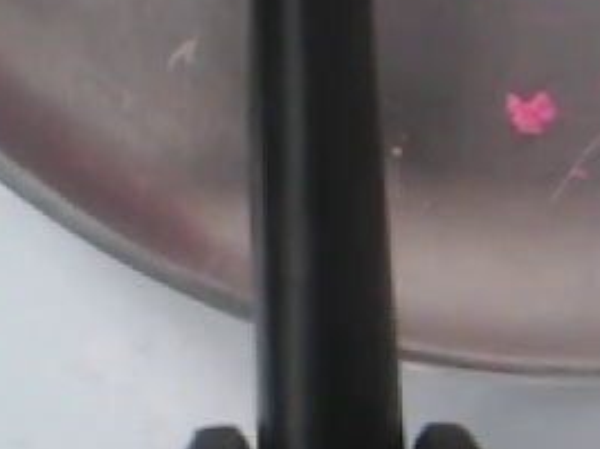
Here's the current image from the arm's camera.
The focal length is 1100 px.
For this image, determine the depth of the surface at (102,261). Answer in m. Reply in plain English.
The depth of the surface at (102,261) is 0.173 m.

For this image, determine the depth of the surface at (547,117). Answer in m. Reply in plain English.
The depth of the surface at (547,117) is 0.163 m.

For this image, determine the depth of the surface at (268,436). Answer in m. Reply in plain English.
The depth of the surface at (268,436) is 0.113 m.

